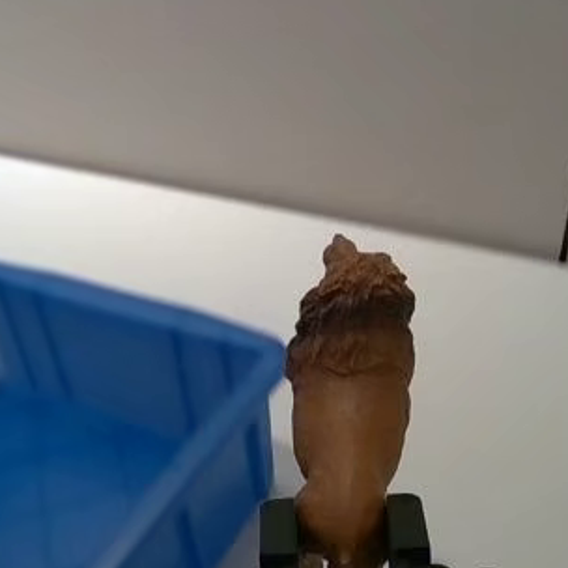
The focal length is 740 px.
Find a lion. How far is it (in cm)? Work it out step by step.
Pixel: (350, 400)
Edge pixels: (294, 454), (400, 454)
Size in pixels = 400 − 294 = 106 px
Physical size ≈ 2.4 cm
Distance = focal length × physical size / size in pixels = 740 × 2.4 / 106 = 16.8 cm
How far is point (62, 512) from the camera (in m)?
0.313
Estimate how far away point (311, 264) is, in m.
0.465
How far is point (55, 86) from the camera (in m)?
0.548
